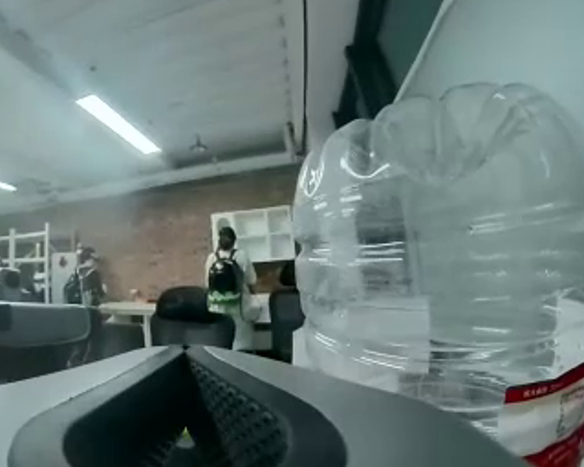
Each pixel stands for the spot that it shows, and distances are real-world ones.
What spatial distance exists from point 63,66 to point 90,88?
361mm

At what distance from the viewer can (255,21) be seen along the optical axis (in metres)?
1.638

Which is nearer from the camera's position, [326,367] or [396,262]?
[396,262]

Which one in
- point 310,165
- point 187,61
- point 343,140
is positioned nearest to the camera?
point 343,140

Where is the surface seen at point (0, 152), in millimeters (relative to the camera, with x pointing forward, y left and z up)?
(2090, 3537, 981)

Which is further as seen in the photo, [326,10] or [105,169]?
[105,169]

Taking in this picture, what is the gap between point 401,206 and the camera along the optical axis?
15.5 cm

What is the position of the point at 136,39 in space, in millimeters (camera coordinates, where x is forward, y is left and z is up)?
(1449, 1001, 1383)

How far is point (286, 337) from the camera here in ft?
5.407

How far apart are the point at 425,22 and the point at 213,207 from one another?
3.046 metres

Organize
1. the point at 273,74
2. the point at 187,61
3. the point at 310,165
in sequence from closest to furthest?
the point at 310,165 < the point at 187,61 < the point at 273,74

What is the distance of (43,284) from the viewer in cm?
286.4

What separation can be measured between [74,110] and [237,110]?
1.701 m

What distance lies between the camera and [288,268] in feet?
5.765

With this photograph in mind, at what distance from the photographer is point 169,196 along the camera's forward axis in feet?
11.541

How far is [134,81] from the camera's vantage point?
1876 millimetres

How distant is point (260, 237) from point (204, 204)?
886 mm

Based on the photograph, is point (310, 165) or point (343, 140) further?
point (310, 165)

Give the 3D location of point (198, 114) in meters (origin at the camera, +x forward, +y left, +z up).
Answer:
(2.646, 0.932, 1.269)

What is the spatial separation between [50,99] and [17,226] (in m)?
3.214

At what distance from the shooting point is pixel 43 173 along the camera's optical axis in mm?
2764

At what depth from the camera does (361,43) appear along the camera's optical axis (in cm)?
165.8

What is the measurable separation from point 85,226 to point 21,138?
171.1cm
